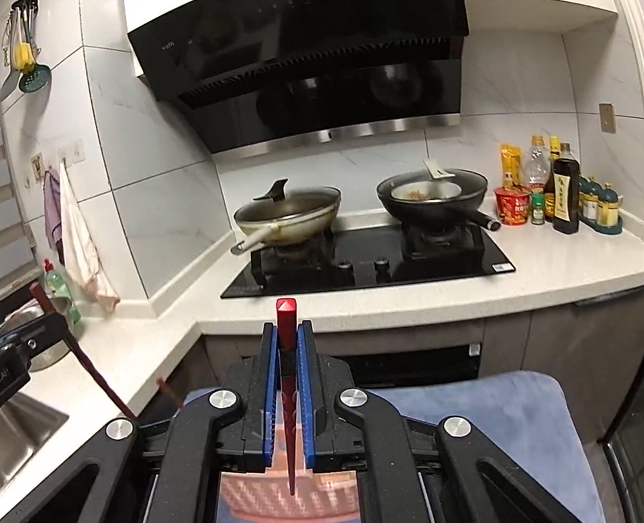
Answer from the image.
How far from the spot at column 199, row 201 is the spot at column 417, row 258, in inches?
29.5
How far from the spot at column 303, row 313 is the spot at column 69, row 111, in inches?
31.4
How far from the spot at column 262, row 314 is the spot at column 514, row 52, in inches?
48.1
Does the spot at column 514, row 52 sit beyond the 70 inches mark from the camera? True or false?
false
